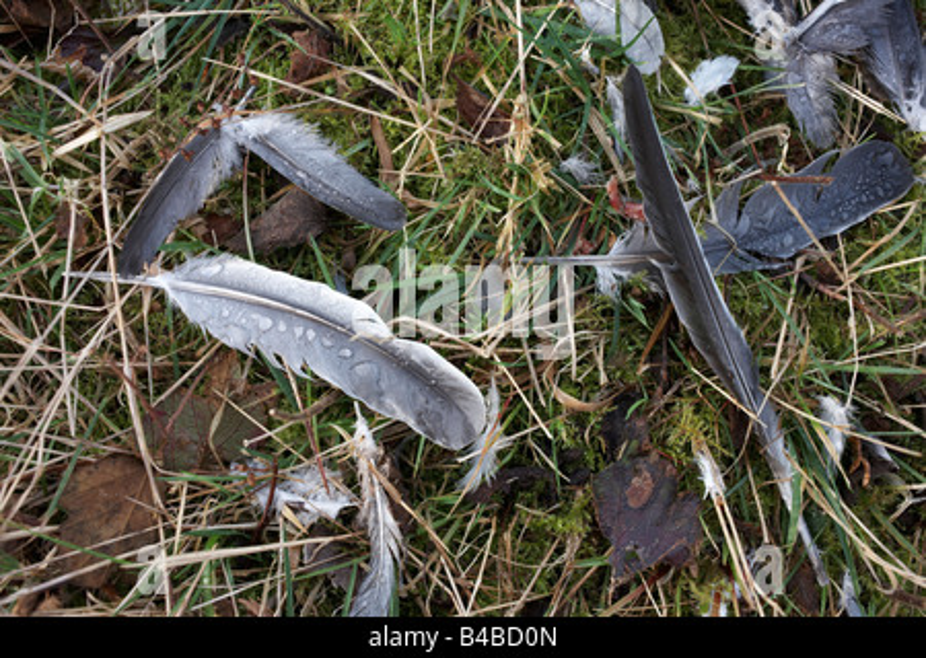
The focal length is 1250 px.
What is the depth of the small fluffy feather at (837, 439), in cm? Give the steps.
Edges: (821, 396), (833, 473)
Actual span ≈ 2.6 cm
Apparent span = √((833 - 821)² + (473 - 396)²) = 78 px
Depth = focal length · actual span / apparent span = 1250 · 2.6 / 78 = 41.7 cm
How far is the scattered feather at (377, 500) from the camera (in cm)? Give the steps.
Edges: (356, 407), (352, 616)
Actual span ≈ 6.8 cm
Apparent span = √((356 - 352)² + (616 - 407)²) = 209 px
Depth = focal length · actual span / apparent span = 1250 · 6.8 / 209 = 40.7 cm
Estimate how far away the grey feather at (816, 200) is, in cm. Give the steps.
Edges: (701, 243), (913, 173)
Actual span ≈ 7.4 cm
Apparent span = √((913 - 701)² + (243 - 173)²) = 223 px
Depth = focal length · actual span / apparent span = 1250 · 7.4 / 223 = 41.5 cm
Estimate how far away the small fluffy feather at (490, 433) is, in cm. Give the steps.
Edges: (496, 382), (461, 492)
Actual span ≈ 3.8 cm
Apparent span = √((496 - 461)² + (492 - 382)²) = 115 px
Depth = focal length · actual span / apparent span = 1250 · 3.8 / 115 = 41.3 cm
